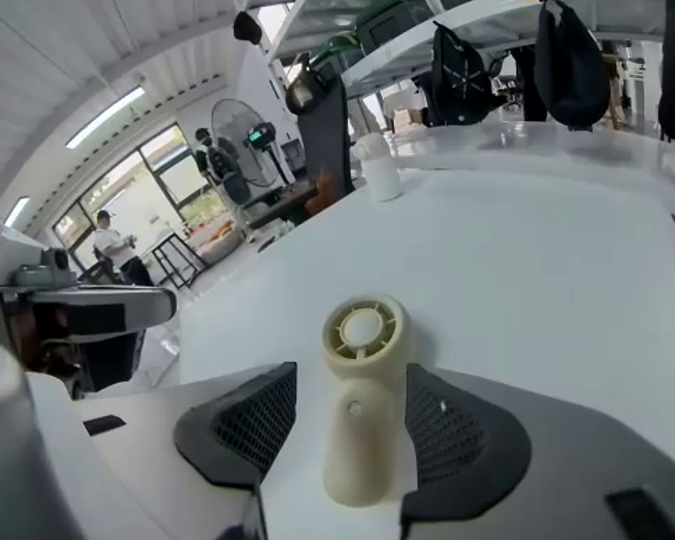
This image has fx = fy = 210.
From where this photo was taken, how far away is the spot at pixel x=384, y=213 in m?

0.378

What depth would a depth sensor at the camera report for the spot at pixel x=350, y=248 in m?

0.333

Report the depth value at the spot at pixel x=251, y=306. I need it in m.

0.317

